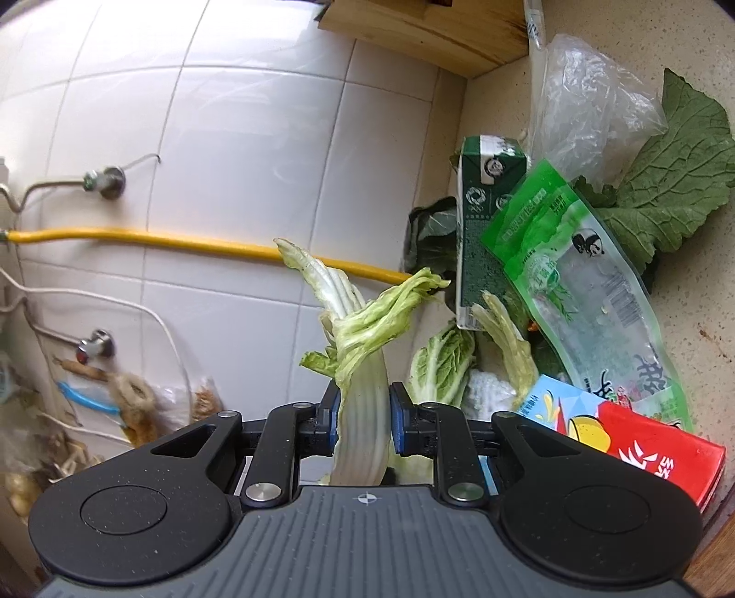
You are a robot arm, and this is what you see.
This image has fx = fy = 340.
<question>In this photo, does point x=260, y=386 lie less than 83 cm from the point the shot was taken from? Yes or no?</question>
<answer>yes</answer>
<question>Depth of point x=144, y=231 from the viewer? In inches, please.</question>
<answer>~16.3 in</answer>
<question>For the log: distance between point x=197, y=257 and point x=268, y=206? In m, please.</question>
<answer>~0.128 m</answer>
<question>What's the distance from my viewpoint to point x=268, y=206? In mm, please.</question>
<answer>~437 mm</answer>
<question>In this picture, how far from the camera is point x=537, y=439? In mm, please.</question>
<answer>~75 mm</answer>
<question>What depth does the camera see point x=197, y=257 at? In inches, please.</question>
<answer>~17.5 in</answer>
